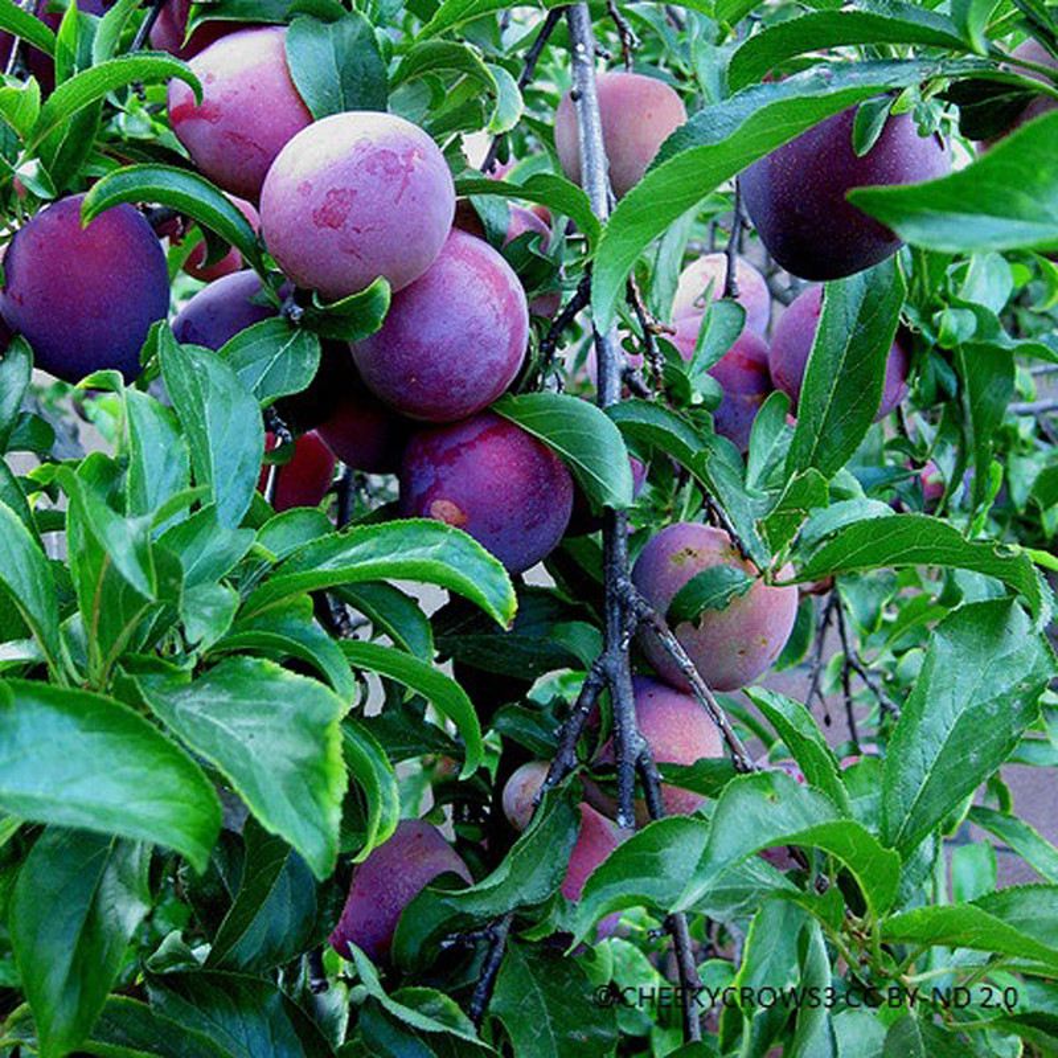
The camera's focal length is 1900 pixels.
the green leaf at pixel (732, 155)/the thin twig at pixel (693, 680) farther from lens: the thin twig
